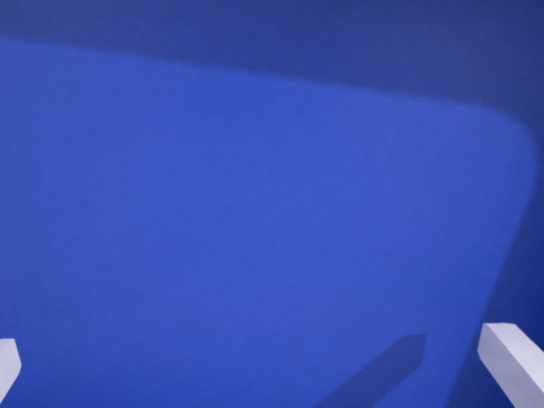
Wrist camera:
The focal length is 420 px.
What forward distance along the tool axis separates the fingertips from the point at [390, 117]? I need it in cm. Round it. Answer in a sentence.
In the gripper's forward direction, the gap from the tips to the point at [390, 117] measures 1 cm.
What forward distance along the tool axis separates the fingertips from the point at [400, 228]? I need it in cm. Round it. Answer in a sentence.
In the gripper's forward direction, the gap from the tips to the point at [400, 228] measures 1 cm.
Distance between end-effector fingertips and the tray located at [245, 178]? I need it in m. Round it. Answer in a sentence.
The gap from the gripper tips to the tray located at [245, 178] is around 0.04 m.
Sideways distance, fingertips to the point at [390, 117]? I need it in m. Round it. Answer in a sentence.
To line the gripper up with the point at [390, 117], it needs to move 0.03 m to the right.
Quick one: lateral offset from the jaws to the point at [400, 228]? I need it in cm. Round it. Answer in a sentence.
Compared with the fingertips, the point at [400, 228] sits off to the side by 4 cm to the right.
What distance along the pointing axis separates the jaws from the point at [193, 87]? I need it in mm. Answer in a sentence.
Along the gripper's pointing direction, the point at [193, 87] lies ahead of the fingertips by 12 mm.
